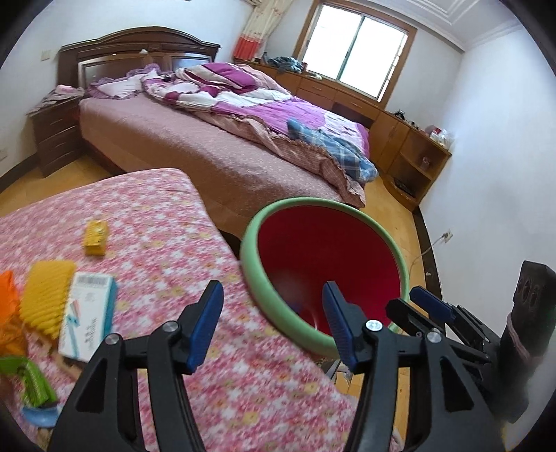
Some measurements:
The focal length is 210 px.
Prompt: The spot at column 301, row 267 or the spot at column 379, row 129, which one's closer?
Response: spot at column 301, row 267

Prompt: The spot at column 296, row 57 or the spot at column 165, row 269, which one's closer?
Response: spot at column 165, row 269

Prompt: The spot at column 305, row 94 or the spot at column 406, row 237, which one's closer?
Response: spot at column 406, row 237

Prompt: Where along the depth axis is the spot at column 386, row 112, counting from the camera? In centimetres, please. Digits only.
Response: 217

Prompt: How far apart are the spot at column 406, row 237 and the spot at column 386, row 112 in real space, point to point? In centimetres, please. Digits only.
Response: 172

Prompt: How much distance lies between the spot at column 165, row 269 and the spot at column 296, row 57, point to point? In centimetres, please. Digits only.
Response: 358

